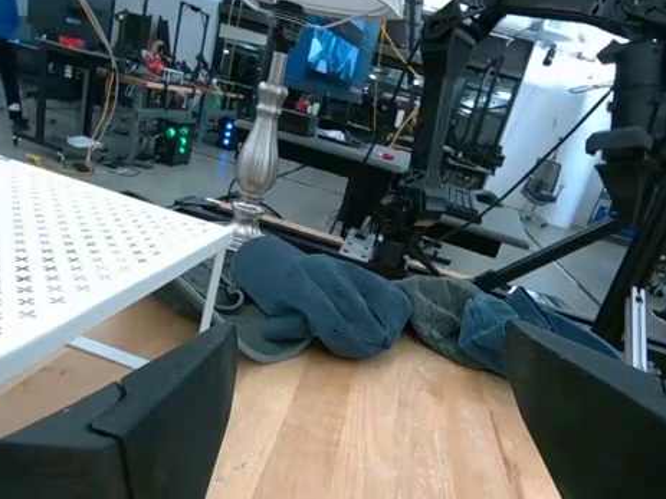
delta depth the point at <219, 357> vs the point at <627, 482>?
The point at <219, 357> sits 23 millimeters further back.
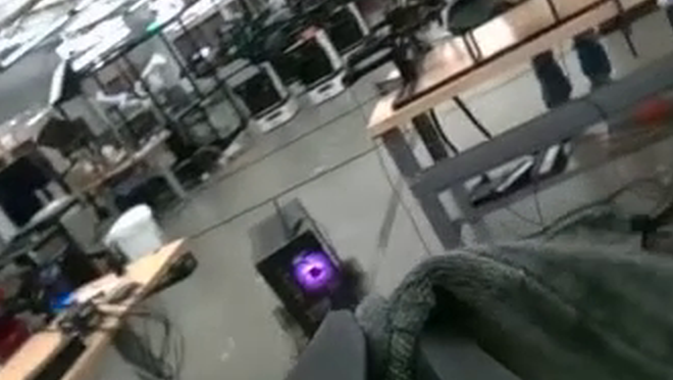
delta depth the point at <174, 137> vs the point at <523, 227>?
The point at <174, 137> sits 2647 millimeters further back.
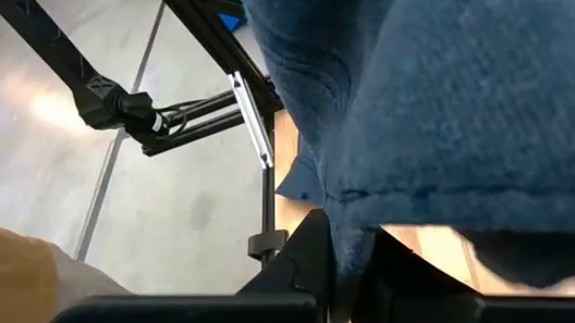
delta depth the point at <239, 113> vs the point at <516, 95>?
The point at <239, 113> sits 573 millimeters further back.
